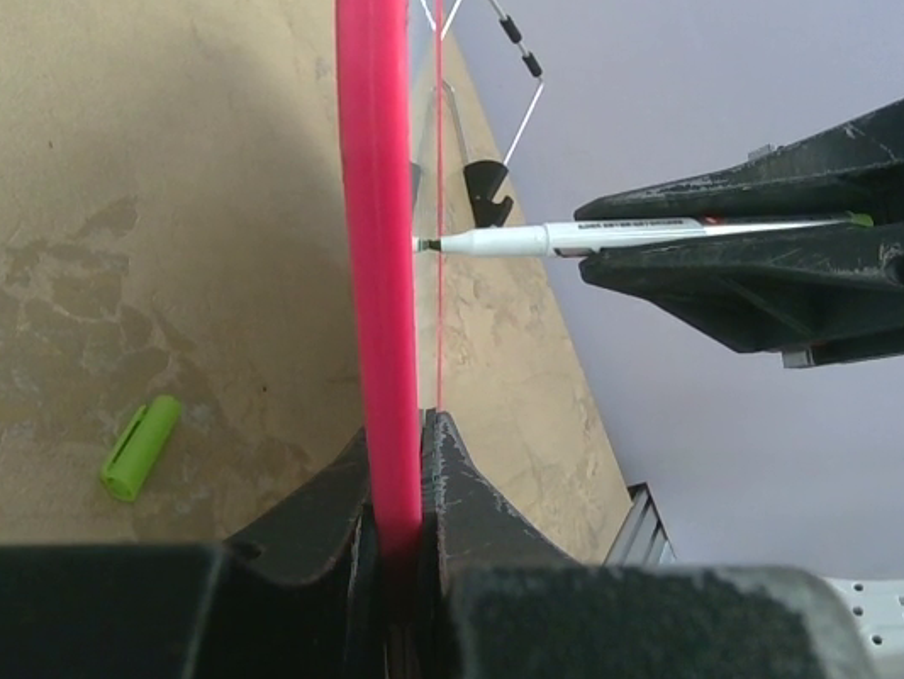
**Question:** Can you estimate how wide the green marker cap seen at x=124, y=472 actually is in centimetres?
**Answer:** 1.5

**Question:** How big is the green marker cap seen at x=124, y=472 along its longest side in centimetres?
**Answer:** 4.2

